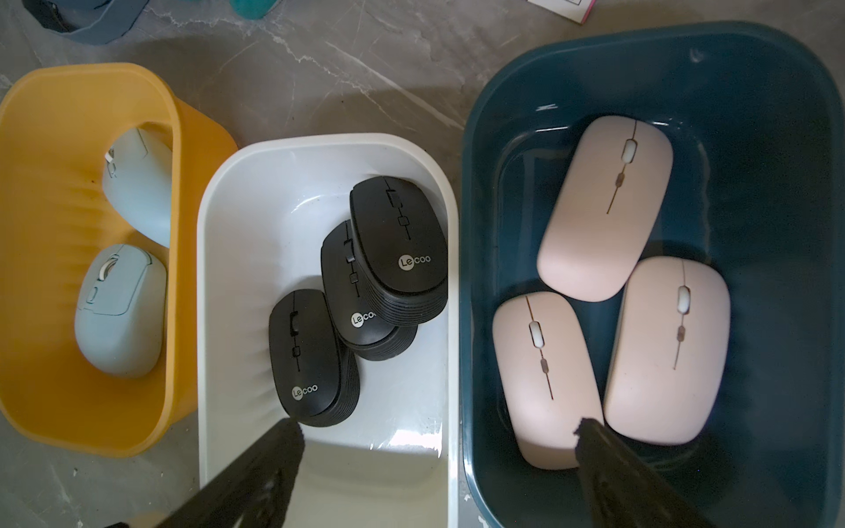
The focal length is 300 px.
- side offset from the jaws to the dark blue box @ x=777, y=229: 17.7 centimeters right
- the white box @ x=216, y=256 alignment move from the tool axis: 13.8 centimeters left, 0.7 centimeters up
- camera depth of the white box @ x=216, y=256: 19.2 centimeters
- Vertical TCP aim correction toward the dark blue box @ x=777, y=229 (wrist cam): up
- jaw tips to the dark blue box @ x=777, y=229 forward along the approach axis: 8.1 centimeters
